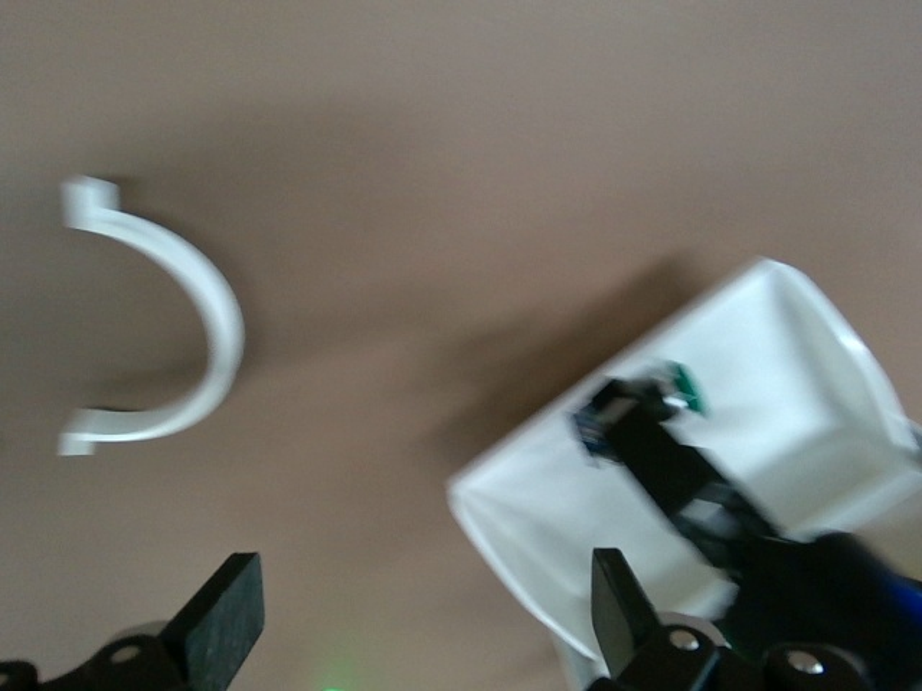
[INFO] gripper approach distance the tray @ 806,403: 25 cm
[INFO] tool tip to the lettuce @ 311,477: No lettuce in view
